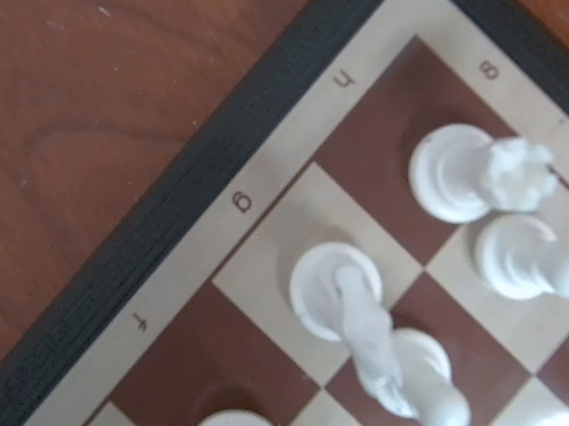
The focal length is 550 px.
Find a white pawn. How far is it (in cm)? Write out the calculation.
Pixel: (527, 263)
Opposite edges: (539, 220), (539, 295)
Apparent size = 295 − 220 = 75 px
Real size ≈ 1.4 cm
Distance = focal length × real size ÷ apparent size = 550 × 1.4 ÷ 75 = 10.3 cm
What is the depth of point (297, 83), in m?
0.117
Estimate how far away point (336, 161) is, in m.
0.116
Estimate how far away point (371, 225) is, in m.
0.116
